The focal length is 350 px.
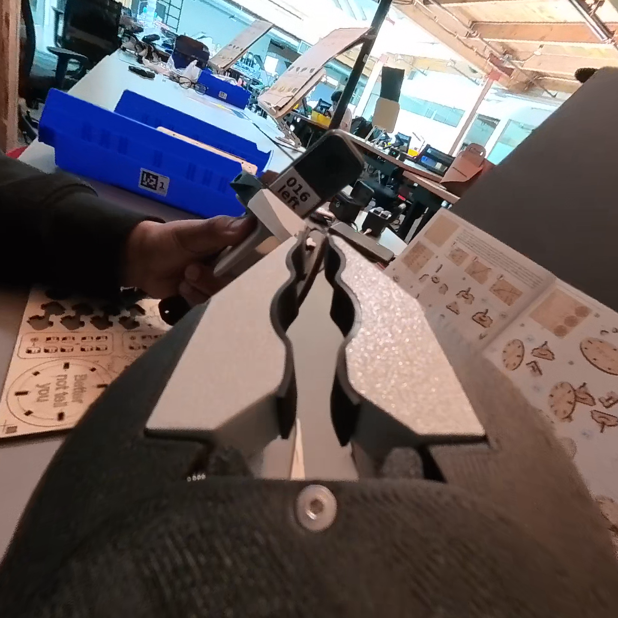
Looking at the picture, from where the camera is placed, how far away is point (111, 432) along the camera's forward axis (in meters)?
0.068

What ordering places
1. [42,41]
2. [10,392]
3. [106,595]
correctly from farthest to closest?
[42,41] > [10,392] > [106,595]

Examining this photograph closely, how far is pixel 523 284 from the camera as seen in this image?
1.163ft

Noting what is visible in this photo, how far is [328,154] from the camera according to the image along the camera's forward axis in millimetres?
274

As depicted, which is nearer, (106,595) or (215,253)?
(106,595)

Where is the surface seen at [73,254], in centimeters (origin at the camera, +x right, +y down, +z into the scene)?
(-17.9, -4.4, 26.5)

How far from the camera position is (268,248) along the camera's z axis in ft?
0.707

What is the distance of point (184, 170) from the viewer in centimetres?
47.1

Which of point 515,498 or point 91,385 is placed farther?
point 91,385

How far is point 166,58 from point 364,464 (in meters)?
2.760

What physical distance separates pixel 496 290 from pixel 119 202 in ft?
1.592

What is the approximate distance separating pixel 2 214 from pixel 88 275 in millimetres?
72

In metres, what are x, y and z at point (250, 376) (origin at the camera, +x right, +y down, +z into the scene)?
(-0.012, 0.014, 0.077)

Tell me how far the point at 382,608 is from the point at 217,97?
2249mm

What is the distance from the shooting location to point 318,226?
2.260 ft

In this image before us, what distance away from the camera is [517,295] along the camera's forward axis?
14.01 inches

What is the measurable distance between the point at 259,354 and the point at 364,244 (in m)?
0.578

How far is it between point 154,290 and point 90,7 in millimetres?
4121

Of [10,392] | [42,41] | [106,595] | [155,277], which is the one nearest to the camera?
[106,595]

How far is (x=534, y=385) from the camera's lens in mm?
326

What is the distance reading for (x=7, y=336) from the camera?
247mm

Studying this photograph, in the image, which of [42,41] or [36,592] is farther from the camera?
[42,41]

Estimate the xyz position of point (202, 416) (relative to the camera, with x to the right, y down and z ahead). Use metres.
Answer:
(-0.020, 0.020, 0.070)
